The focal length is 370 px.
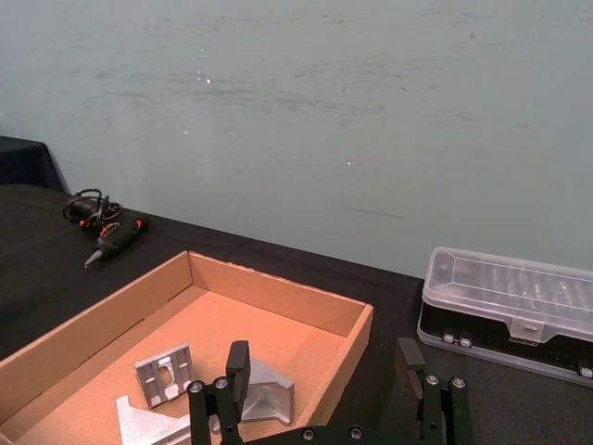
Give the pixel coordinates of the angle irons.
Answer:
[165, 373]

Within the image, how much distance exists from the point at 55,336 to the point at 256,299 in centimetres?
16.4

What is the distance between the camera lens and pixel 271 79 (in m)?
0.698

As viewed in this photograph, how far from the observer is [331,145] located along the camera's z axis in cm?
69.0

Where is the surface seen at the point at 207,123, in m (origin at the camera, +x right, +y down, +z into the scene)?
(-0.198, -0.223, 0.817)

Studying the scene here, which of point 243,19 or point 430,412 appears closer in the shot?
point 430,412

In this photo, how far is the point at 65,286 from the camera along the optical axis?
393 mm

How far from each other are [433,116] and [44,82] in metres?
1.083

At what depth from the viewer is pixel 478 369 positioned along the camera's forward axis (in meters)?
0.283

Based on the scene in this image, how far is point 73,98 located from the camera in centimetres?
101.1

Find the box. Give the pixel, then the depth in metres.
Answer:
(279, 295), 0.337 metres

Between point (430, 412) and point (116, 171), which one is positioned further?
point (116, 171)

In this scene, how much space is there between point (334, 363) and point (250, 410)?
66mm

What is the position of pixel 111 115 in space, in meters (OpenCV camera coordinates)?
(-0.488, -0.286, 0.961)

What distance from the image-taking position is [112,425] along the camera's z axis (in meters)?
0.241

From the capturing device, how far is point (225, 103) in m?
0.772

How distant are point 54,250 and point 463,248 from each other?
0.635m

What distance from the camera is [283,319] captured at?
0.340 m

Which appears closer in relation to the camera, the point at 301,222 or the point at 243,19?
the point at 243,19
